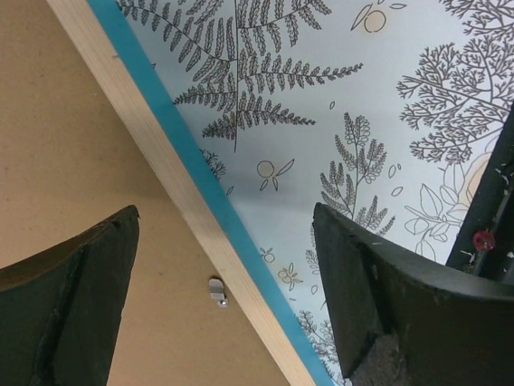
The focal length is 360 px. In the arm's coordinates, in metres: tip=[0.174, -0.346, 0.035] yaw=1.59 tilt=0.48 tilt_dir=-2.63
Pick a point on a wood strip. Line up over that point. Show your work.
Wood strip: pixel (138, 120)
Going straight down, the gripper lands at: (237, 189)
Offset right in the picture ≈ -0.040 m
Offset up in the picture ≈ 0.036 m
Picture right, in the arm's axes = (cos(yaw), sin(yaw)) = (cos(1.59), sin(1.59)) = (-0.019, 1.000)
Picture up, in the arm's axes = (-sin(yaw), cos(yaw)) = (-1.000, -0.019)
Move = offset right × picture right + offset up × picture up = -0.040 × (-0.019, 1.000) + 0.036 × (-1.000, -0.019) = (-0.035, -0.041) m
Target = tip + move = (0.174, -0.346) + (-0.035, -0.041) = (0.139, -0.387) m
Length of the move = √((-0.035)² + (-0.041)²) = 0.054 m
Lined up before moving (within 0.02 m)? 0.054 ≥ 0.02, so no
